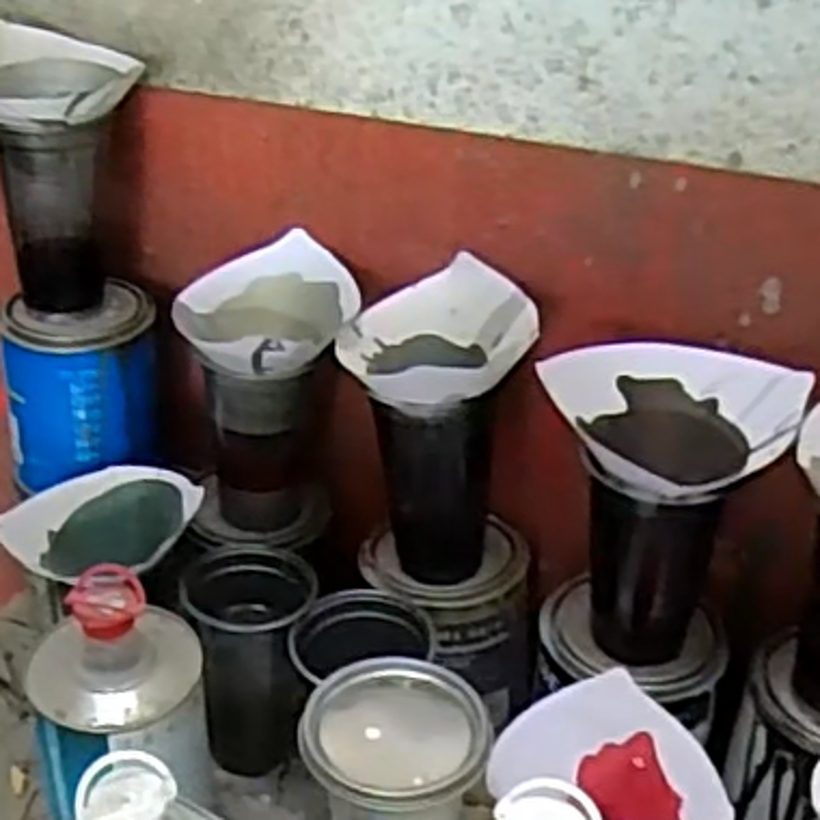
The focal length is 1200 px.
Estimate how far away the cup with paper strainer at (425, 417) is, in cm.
74.8
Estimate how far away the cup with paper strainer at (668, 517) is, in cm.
68.2
